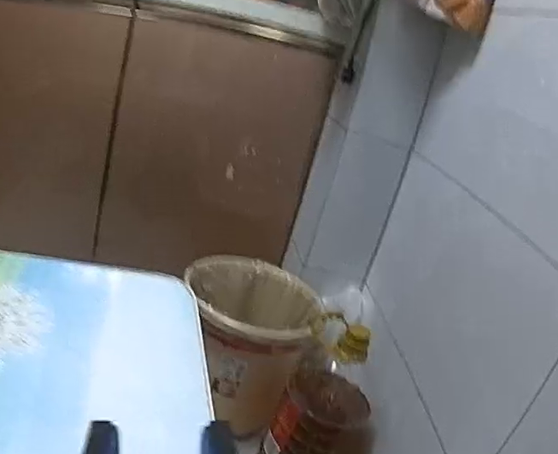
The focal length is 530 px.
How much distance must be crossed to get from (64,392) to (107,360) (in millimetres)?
54

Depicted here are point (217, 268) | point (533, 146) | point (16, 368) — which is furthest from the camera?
point (217, 268)

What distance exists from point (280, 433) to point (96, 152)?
740 millimetres

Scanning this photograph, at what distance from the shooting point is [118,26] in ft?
3.444

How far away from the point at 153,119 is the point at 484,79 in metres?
0.705

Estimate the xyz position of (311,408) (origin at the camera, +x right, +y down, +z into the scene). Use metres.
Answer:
(0.059, 0.287, 0.809)

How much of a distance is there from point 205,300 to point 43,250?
0.494m

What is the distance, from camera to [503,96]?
0.737 meters

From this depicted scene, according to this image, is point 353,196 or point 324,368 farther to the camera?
point 353,196

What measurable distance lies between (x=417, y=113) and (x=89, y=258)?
0.841m

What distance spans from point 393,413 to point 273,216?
0.574 meters

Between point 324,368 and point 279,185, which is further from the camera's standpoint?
point 279,185

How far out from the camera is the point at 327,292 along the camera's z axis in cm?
114.4

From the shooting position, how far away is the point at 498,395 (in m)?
0.600

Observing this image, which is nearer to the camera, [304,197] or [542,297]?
[542,297]

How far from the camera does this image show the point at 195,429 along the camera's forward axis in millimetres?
353

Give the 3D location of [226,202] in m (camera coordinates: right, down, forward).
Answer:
(-0.123, -0.058, 1.230)

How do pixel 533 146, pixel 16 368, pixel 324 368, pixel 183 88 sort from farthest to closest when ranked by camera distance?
1. pixel 183 88
2. pixel 324 368
3. pixel 533 146
4. pixel 16 368

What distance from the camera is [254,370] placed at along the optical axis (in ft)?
2.927

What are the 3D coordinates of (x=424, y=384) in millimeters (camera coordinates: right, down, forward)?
(239, 238, 787)

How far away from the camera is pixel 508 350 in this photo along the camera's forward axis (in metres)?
0.610

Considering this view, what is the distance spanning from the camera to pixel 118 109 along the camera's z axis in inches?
44.03

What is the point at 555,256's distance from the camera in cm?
56.6
